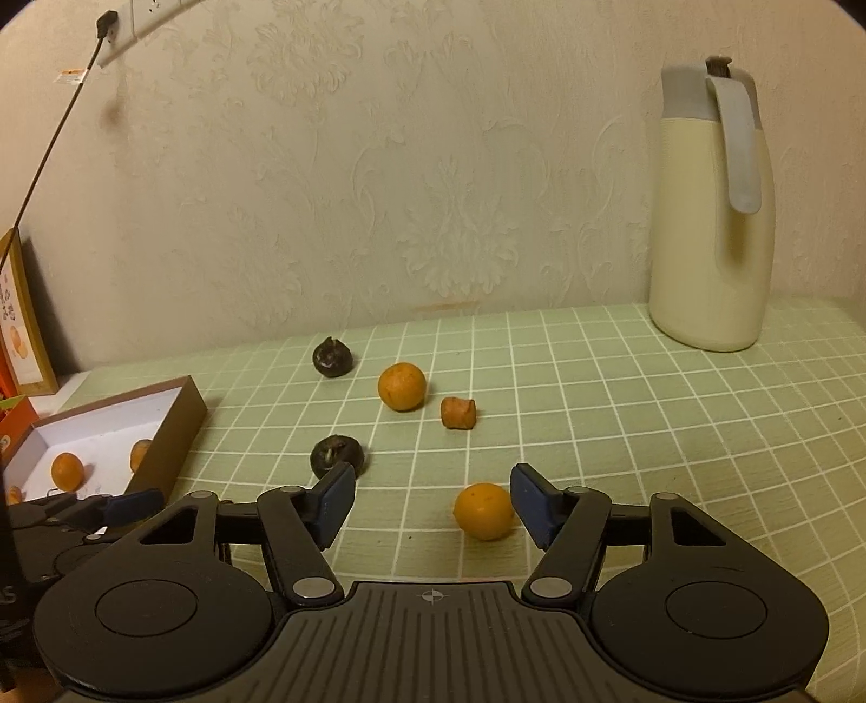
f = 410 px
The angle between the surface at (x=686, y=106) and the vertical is 4°.
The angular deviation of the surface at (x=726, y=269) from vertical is 1°.
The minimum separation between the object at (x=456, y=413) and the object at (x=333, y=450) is 0.062 meters.
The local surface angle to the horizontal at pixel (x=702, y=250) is 90°.
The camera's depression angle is 30°.
